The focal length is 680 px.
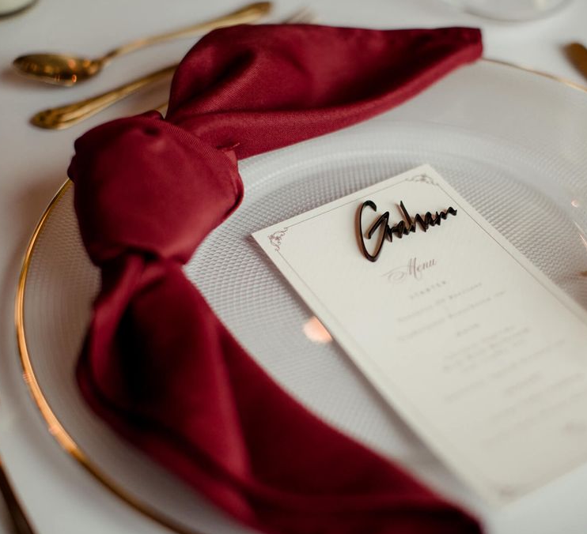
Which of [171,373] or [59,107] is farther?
[59,107]

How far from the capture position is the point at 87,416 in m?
0.40

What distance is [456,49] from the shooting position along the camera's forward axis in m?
0.60

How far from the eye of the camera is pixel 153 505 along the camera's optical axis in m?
0.37

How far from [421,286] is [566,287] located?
102 mm

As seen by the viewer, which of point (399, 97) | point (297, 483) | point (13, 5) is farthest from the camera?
point (13, 5)

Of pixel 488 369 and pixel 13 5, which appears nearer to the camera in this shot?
pixel 488 369

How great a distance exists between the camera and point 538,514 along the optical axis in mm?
368

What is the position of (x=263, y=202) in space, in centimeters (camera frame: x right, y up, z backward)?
(-2, 5, -54)

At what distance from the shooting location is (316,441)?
0.38 m

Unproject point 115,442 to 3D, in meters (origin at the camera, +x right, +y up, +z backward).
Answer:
(-0.10, -0.10, -0.39)

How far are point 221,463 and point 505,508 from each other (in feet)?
0.51

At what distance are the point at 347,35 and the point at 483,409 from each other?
0.36 metres

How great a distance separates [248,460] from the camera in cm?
37

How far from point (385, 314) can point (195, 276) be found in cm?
14

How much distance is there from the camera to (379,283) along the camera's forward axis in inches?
18.8

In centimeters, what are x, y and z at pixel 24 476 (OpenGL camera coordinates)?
(-16, -12, -40)

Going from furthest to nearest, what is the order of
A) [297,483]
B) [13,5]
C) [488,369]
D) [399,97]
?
[13,5], [399,97], [488,369], [297,483]

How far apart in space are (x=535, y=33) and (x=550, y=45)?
0.9 inches

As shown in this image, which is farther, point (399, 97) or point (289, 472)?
point (399, 97)

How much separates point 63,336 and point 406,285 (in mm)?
234

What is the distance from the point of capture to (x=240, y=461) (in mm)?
364

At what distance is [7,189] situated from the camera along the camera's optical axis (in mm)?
564
